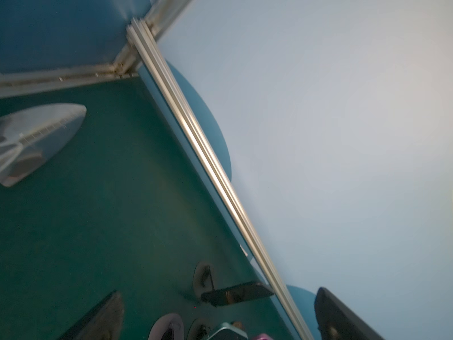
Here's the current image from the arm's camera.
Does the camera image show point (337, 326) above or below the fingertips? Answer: In the camera image, point (337, 326) is below the fingertips.
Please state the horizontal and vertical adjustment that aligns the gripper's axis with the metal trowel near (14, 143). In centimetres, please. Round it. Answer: In gripper coordinates, pointing the fingers straight at the metal trowel near (14, 143) calls for a shift of 26 cm to the left and 3 cm up.
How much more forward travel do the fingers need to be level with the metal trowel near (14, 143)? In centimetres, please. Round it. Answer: 18 cm more.
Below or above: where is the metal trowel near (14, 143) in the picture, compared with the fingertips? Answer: The metal trowel near (14, 143) appears above the fingertips in the picture.
